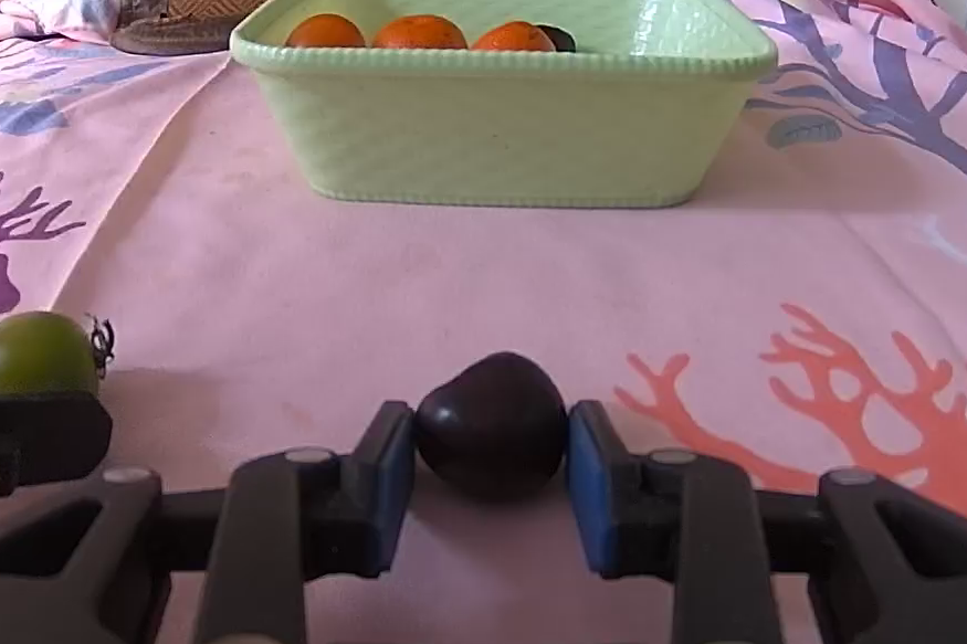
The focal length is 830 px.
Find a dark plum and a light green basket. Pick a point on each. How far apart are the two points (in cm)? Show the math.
Dark plum: at (492, 425), depth ≈ 13.5 cm
Light green basket: at (506, 61), depth ≈ 22.3 cm
Gap across the image ≈ 7.9 cm
Depth gap = 22.3 - 13.5 = 8.8 cm
Distance = √(gap across the image² + depth gap²) = √(7.9² + 8.8²) = 11.8 cm
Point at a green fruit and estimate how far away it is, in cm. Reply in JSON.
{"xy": [33, 354], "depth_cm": 15.3}
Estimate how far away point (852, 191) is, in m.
0.276
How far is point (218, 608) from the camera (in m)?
0.061
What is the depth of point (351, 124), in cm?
24.2
